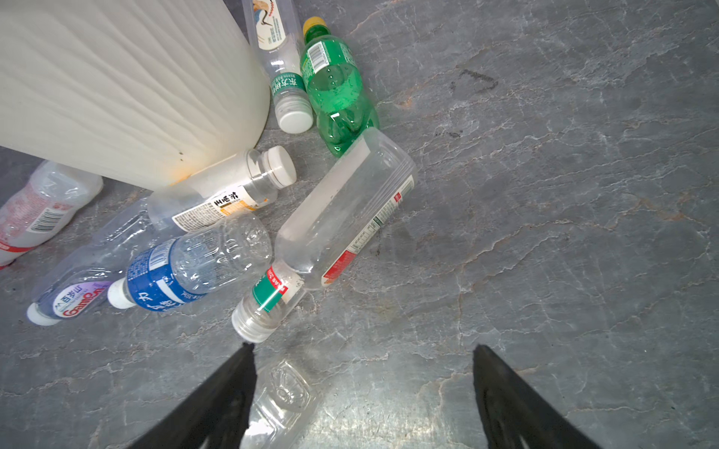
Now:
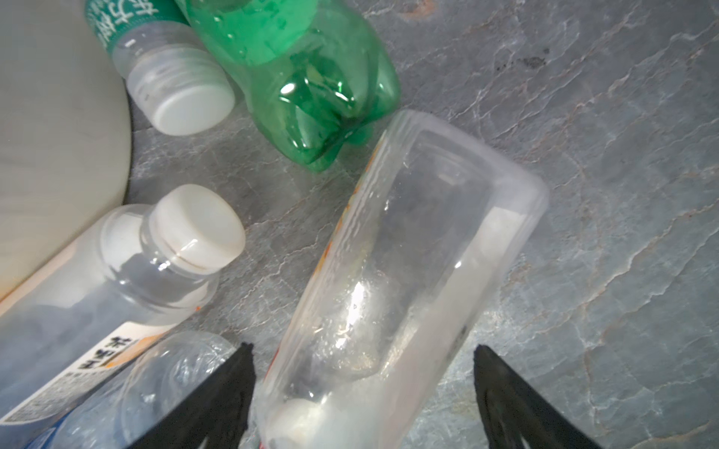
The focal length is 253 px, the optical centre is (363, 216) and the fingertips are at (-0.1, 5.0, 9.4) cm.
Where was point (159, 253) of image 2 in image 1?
[265, 166]
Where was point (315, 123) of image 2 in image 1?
[339, 129]
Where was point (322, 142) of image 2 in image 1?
[340, 137]
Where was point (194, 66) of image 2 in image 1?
[302, 104]
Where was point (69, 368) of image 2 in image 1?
[211, 200]
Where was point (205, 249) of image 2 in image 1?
[283, 173]
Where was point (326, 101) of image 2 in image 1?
[346, 123]
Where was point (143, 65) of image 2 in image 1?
[283, 100]
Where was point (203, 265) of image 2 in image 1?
[280, 181]
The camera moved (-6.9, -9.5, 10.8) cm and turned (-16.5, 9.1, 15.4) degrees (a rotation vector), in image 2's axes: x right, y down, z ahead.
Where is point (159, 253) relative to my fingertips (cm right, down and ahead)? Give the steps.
Same point in image 1: (265, 166)
Lens distortion: small, but non-square pixels can throw off triangulation
Estimated depth: about 10.2 cm
Right of the camera = (x - centre x) * depth / focal length = (159 - 363) * 10.2 / 253 = -8.2 cm
Down from the camera = (y - centre y) * depth / focal length = (253 - 216) * 10.2 / 253 = 1.5 cm
From the fingertips = (right, down, depth) - fingertips = (-8.2, 1.5, 10.2) - (-0.1, 5.0, 9.4) = (-8.1, -3.5, 0.8) cm
Would closing now pinch that exact spot? no
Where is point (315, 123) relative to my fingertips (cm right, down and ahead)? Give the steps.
Same point in image 1: (339, 129)
Lens distortion: small, but non-square pixels can throw off triangulation
Estimated depth: about 9.5 cm
Right of the camera: about -1.8 cm
Down from the camera: about -3.3 cm
From the fingertips = (right, down, depth) - fingertips = (-1.8, -3.3, 9.5) - (-0.1, 5.0, 9.4) = (-1.7, -8.3, 0.1) cm
Would closing now pinch that exact spot? no
